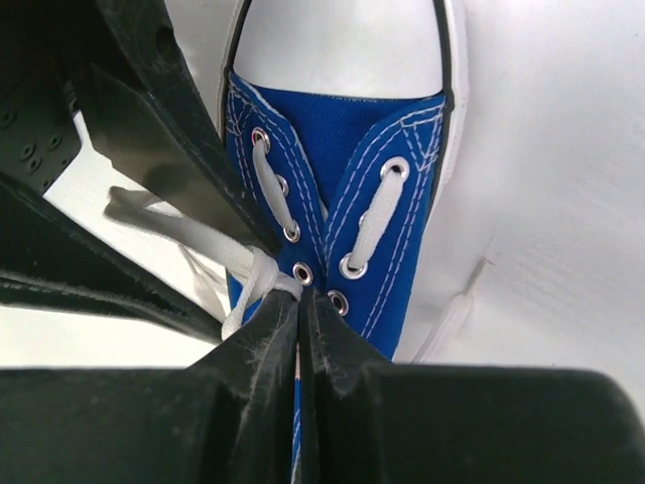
Please report the distance between the lens and the spot at (265, 297). Give it in cm. Use a full sentence.

From the look of it, the spot at (265, 297) is 12.9 centimetres from the camera.

Nearer to camera: the spot at (228, 165), or the spot at (463, 332)? Use a full sentence.

When the spot at (228, 165) and the spot at (463, 332) are compared by distance to the camera, the closer is the spot at (228, 165).

The spot at (95, 95) or the spot at (416, 245): which one is nearer the camera? Use a full sentence.

Depth-wise, of the spot at (95, 95) and the spot at (416, 245), the nearer is the spot at (95, 95).

From where this photo was taken, how far away is the spot at (591, 378) in cm? Use a full sentence.

From the viewpoint of this photo, the spot at (591, 378) is 3.5 centimetres away.

Estimate the real-world distance between the spot at (265, 297) and the spot at (83, 318). Give it in cm. Reply in plain English.

Straight-line distance, the spot at (265, 297) to the spot at (83, 318): 19.3 centimetres.

Estimate depth: the spot at (83, 318). Give it in cm. Use a full sentence.

Seen from the camera, the spot at (83, 318) lies at a depth of 26.5 centimetres.

